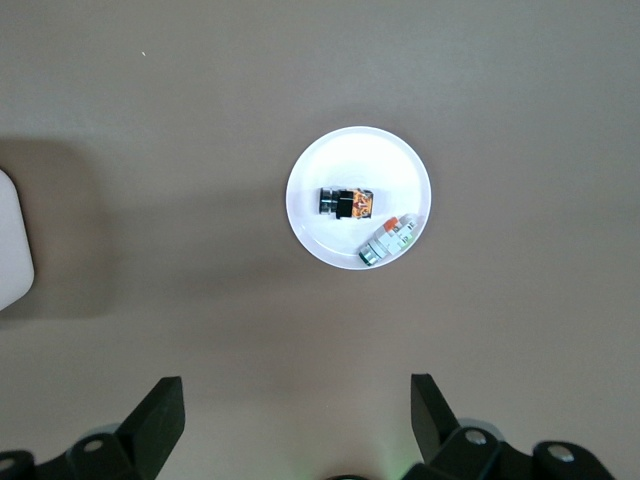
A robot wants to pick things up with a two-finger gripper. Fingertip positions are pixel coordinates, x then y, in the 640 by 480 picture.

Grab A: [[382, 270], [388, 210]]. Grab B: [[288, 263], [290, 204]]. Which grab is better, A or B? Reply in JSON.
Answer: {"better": "A", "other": "finger_hits_object"}

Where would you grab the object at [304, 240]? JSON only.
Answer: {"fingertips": [[364, 231], [431, 221]]}

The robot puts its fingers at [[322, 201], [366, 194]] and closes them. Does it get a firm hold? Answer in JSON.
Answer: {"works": false, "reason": "too_narrow"}

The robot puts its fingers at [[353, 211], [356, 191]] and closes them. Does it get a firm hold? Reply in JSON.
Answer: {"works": false, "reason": "too_narrow"}

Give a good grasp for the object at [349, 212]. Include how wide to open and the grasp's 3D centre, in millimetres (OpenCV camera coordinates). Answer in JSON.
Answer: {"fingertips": [[344, 222], [346, 180]], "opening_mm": 55, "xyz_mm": [30, -51, 505]}

